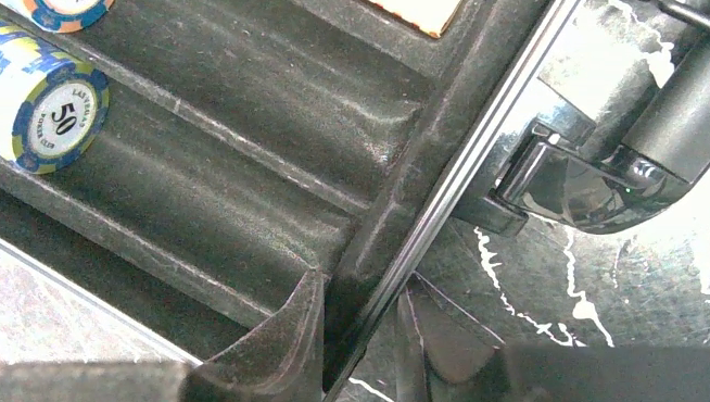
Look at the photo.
Query: Checking: how far is the case seen at (429,191) from the surface at (159,321)? Tell me briefly.
Result: Just about 9.2 cm.
Query: Estimate the true distance between the surface at (329,155) and the surface at (341,29). Tell me briefly.
Result: roughly 3.8 cm
Query: Depth estimate for the surface at (233,237), please. Tell me briefly.
Result: Around 16.0 cm.
Query: How far does the camera sit from the surface at (329,155)? Tell me briefly.
Result: About 14.8 cm from the camera.
Query: What distance is there between the surface at (249,104) and the surface at (298,400)? Tell me briefly.
Result: Straight line: 9.8 cm.
Query: the case seen at (429,191) or the surface at (159,321) nearer to camera
Answer in a sentence.
Result: The case seen at (429,191) is closer to the camera.
Query: What's the range from the camera to the surface at (341,29)? Answer in a sentence.
Result: That's 12.9 cm.
Query: Is the surface at (633,51) in excess of 30 cm from the lens? Yes or no?
Result: No.
